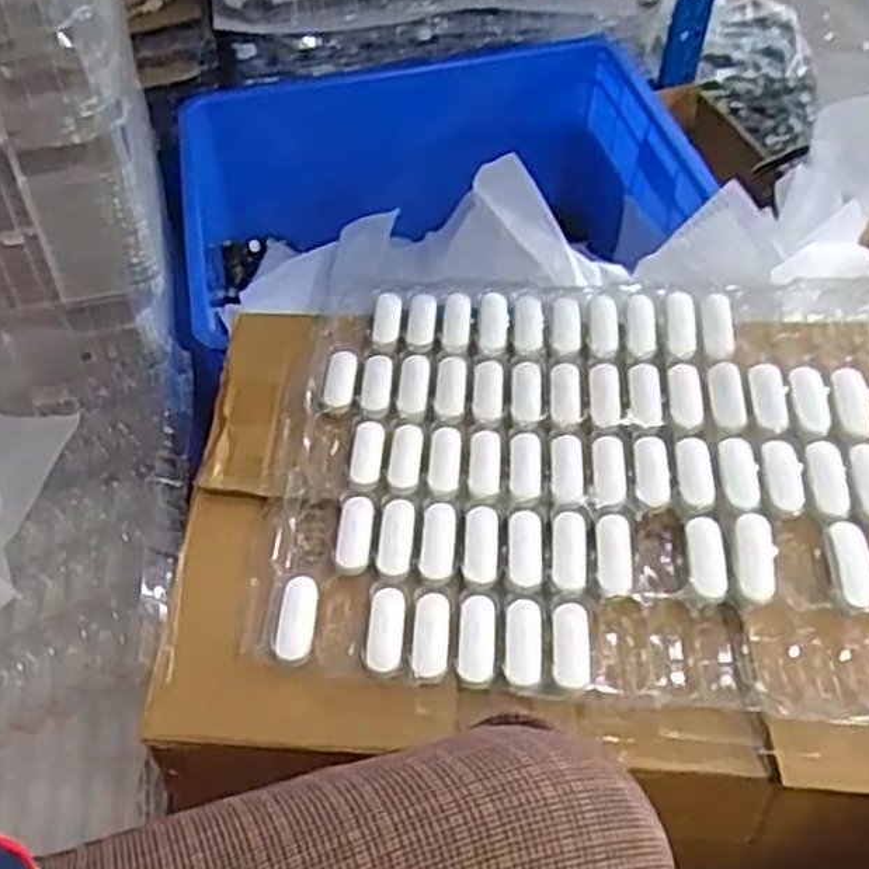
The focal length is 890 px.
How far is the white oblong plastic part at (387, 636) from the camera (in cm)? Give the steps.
Edge pixels: (391, 587), (380, 675)
True size: about 6.0 cm
Apparent size = sqrt((391 - 380)^2 + (675 - 587)^2) = 89 px
Depth = focal length * true size / apparent size = 890 * 6.0 / 89 = 60.0 cm
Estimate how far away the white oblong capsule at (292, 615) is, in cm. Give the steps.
Edge pixels: (302, 575), (289, 664)
True size: about 6.2 cm
Apparent size = sqrt((302 - 289)^2 + (664 - 575)^2) = 90 px
Depth = focal length * true size / apparent size = 890 * 6.2 / 90 = 61.3 cm
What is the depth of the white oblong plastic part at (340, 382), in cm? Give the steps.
Edge pixels: (345, 349), (334, 414)
True size: about 5.4 cm
Apparent size = sqrt((345 - 334)^2 + (414 - 349)^2) = 66 px
Depth = focal length * true size / apparent size = 890 * 5.4 / 66 = 72.8 cm
